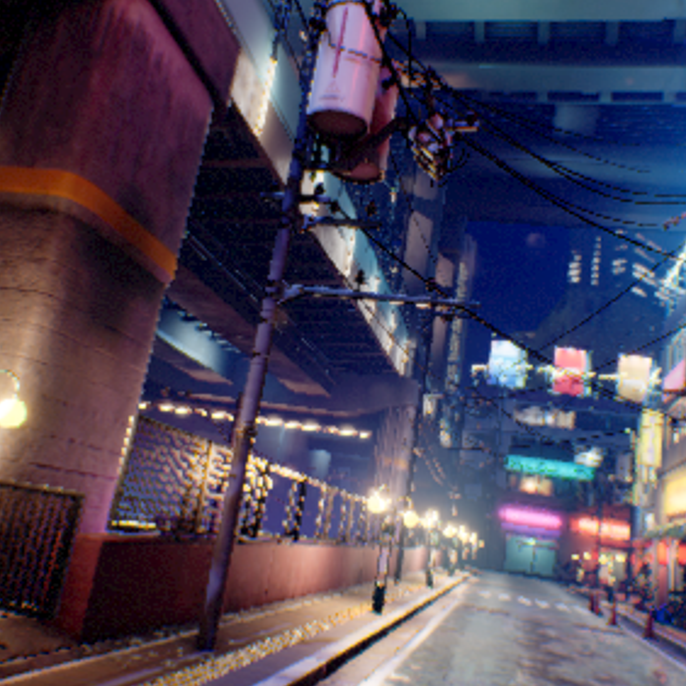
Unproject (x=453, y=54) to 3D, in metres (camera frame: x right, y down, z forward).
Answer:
(5.31, -13.92, 36.40)

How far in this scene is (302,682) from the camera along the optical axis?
8.21 m

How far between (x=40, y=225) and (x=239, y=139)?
30.3 ft

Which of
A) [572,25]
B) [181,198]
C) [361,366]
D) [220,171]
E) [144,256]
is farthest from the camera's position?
[361,366]

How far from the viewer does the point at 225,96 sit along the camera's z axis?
1306cm

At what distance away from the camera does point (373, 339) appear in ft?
115

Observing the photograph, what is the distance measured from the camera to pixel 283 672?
810 cm

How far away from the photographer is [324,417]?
138 ft

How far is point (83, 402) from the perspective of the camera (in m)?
10.3

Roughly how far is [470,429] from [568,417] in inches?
352

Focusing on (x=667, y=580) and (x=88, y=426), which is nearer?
(x=88, y=426)

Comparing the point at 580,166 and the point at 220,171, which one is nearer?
the point at 220,171

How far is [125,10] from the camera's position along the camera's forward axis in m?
10.1

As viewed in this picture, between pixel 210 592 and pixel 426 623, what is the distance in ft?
30.0

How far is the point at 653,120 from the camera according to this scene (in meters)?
43.2

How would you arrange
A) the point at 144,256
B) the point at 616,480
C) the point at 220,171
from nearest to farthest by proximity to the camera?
the point at 144,256 < the point at 220,171 < the point at 616,480

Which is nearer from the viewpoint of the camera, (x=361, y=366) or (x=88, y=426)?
(x=88, y=426)

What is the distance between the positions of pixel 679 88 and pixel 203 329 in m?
24.9

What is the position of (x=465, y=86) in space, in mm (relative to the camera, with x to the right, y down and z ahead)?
(6103, -12850, 37800)

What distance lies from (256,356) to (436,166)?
3282 mm

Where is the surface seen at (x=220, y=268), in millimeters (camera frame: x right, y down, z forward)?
(-3751, -2344, 23783)

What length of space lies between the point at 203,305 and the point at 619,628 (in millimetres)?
16618

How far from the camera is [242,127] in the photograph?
16.7m
